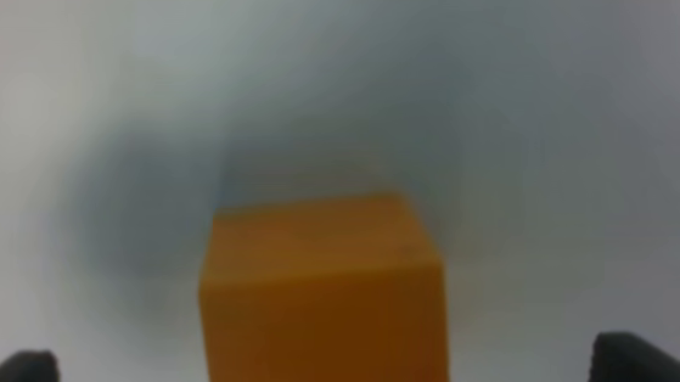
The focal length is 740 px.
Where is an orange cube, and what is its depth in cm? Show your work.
Position in the image: (324, 337)
Opposite edges: (206, 349), (446, 335)
Size in pixels = √((446 - 206)² + (349 - 335)²) = 240 px
True size ≈ 3.9 cm
Distance = focal length · true size / size in pixels = 740 · 3.9 / 240 = 12.0 cm
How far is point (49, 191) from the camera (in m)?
0.155
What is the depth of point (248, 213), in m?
0.156
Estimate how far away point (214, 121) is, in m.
0.153
